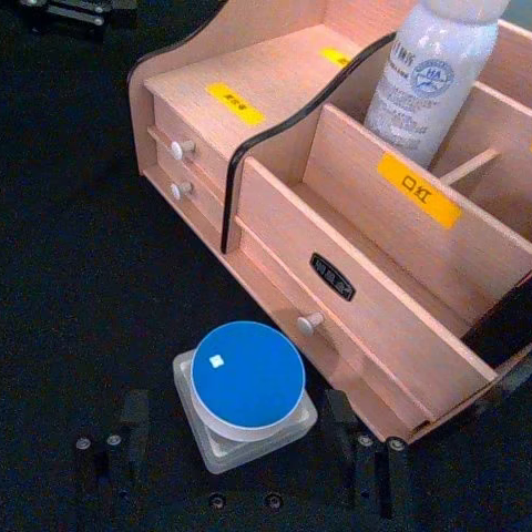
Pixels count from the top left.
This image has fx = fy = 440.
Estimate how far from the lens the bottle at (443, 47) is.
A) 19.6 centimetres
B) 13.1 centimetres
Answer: A)
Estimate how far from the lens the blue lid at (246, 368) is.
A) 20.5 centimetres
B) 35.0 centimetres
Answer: A)
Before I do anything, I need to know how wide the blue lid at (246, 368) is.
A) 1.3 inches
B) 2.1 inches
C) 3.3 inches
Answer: B)
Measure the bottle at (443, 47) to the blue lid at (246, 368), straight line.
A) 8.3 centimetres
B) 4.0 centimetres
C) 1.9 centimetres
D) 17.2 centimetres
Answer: D)
